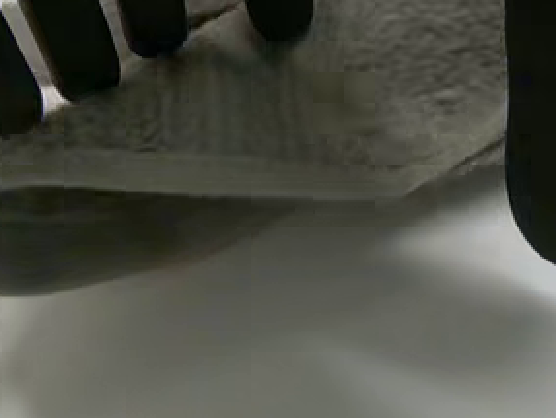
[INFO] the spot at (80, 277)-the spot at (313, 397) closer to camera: the spot at (313, 397)
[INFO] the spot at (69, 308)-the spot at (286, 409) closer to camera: the spot at (286, 409)
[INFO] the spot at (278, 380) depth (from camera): 14.9 cm
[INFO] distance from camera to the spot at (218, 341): 15.9 cm
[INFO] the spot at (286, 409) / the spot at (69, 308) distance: 6.2 cm
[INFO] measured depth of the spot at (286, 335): 15.6 cm
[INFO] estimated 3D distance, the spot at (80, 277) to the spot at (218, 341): 4.0 cm
